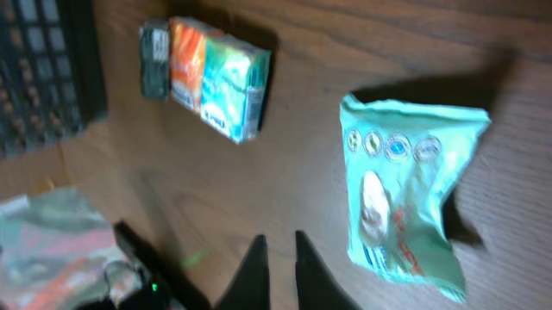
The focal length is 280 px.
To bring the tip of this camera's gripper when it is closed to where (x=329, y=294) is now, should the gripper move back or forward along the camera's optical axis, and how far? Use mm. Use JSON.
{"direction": "back", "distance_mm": 36}

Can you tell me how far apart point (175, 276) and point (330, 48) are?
467 mm

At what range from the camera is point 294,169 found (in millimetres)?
234

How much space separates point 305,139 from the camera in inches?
8.53

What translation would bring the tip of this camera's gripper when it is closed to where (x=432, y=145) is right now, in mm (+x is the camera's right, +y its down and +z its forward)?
(75, -39, 35)

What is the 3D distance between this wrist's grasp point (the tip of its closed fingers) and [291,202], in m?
0.153

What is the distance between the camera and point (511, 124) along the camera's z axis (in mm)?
135

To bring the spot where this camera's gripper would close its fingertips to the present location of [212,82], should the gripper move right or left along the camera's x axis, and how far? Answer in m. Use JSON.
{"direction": "left", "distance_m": 0.048}

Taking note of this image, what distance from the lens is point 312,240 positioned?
9.59 inches

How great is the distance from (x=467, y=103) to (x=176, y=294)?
533 mm

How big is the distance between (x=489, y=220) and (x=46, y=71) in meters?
0.499

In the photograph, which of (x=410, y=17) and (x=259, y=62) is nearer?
(x=410, y=17)

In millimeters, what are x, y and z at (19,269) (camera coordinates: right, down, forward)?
(-725, 329, 792)

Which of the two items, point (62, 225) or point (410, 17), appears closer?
point (410, 17)

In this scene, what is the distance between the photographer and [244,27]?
225 mm

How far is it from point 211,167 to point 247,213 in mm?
65

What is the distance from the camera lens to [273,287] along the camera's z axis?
0.992 feet

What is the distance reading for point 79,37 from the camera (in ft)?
1.273

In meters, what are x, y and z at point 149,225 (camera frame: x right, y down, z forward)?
(-0.220, 0.127, 0.494)

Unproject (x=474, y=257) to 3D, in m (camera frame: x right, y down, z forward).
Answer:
(0.118, 0.061, 0.163)

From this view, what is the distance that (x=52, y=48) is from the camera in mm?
367

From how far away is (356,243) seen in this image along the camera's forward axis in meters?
0.162

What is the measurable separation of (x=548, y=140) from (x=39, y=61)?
504 mm

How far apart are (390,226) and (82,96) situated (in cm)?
46.0

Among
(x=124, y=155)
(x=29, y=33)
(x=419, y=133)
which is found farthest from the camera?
(x=124, y=155)

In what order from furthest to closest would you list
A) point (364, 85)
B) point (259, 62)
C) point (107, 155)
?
1. point (107, 155)
2. point (259, 62)
3. point (364, 85)

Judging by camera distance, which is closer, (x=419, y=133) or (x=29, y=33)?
(x=419, y=133)
